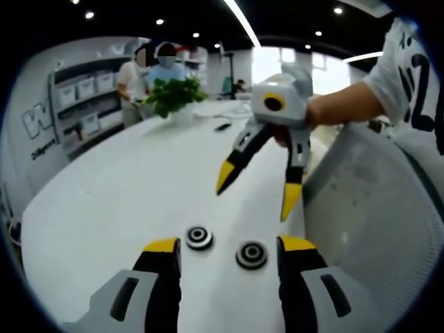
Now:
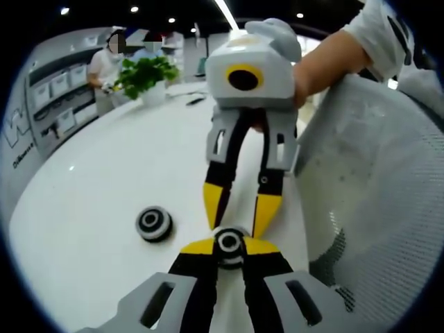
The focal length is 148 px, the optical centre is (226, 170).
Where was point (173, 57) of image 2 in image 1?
[197, 72]
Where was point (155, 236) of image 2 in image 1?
[199, 246]
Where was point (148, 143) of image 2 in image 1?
[184, 167]
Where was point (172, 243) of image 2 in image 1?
[212, 251]
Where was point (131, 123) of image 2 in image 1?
[163, 142]
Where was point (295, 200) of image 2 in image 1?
[300, 226]
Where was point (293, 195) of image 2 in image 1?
[300, 223]
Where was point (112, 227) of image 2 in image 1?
[160, 237]
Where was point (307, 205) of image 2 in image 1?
[311, 230]
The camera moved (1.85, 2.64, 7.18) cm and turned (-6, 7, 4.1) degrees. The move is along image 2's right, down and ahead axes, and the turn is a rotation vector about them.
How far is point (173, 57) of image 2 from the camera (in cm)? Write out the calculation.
Same point in image 1: (197, 72)
Lens distortion: too large to triangulate
Depth by eye ≈ 285.8 cm
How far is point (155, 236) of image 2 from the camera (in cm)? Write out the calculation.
Same point in image 1: (199, 246)
Lens distortion: too large to triangulate
Depth by eye ≈ 12.5 cm
